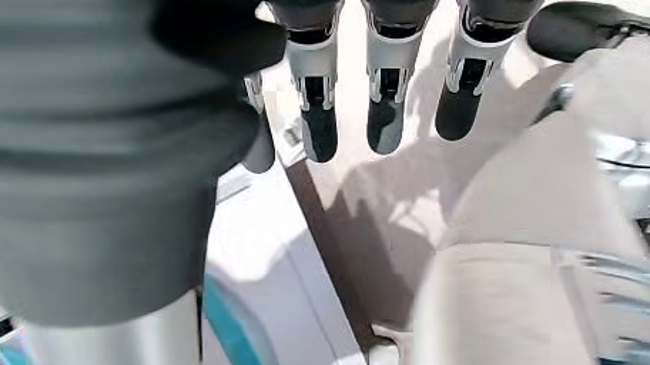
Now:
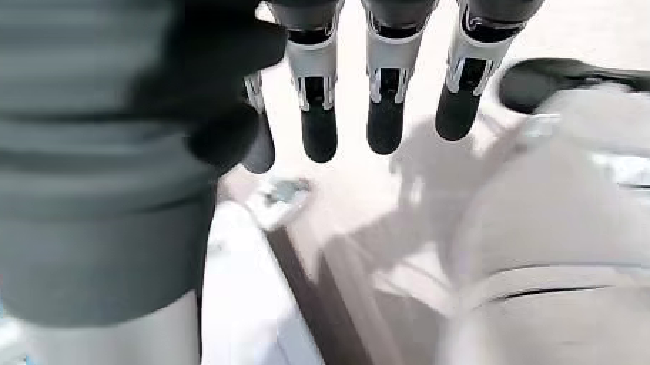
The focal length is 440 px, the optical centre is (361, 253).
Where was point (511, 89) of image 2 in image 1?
[545, 35]
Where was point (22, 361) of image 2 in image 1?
hidden
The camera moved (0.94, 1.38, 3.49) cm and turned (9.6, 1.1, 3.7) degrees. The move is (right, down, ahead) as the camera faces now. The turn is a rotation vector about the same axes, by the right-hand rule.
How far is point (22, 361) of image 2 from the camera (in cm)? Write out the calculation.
Same point in image 1: hidden, so can't triangulate
Estimated depth: about 48.5 cm
